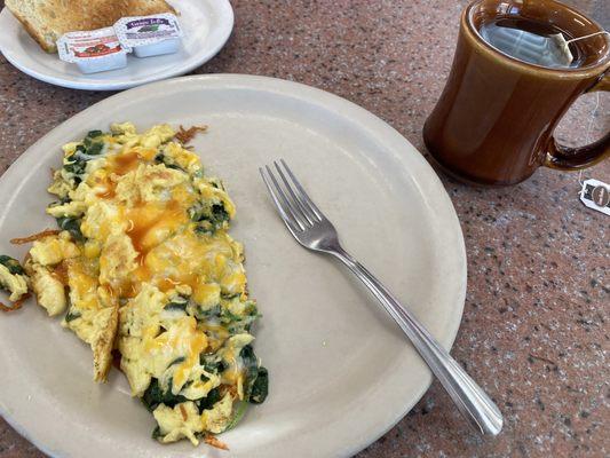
1. how long the stainless steel fork located at (x=417, y=333) in real life
170 millimetres
